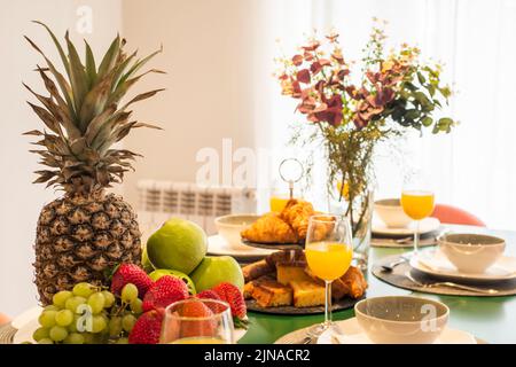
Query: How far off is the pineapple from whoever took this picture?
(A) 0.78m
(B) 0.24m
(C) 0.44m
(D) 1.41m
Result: (D)
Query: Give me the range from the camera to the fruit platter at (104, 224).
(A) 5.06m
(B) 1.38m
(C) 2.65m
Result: (B)
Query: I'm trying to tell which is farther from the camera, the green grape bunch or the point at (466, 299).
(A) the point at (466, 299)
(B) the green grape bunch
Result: (A)
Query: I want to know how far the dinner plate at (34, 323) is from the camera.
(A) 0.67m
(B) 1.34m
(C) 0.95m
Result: (B)
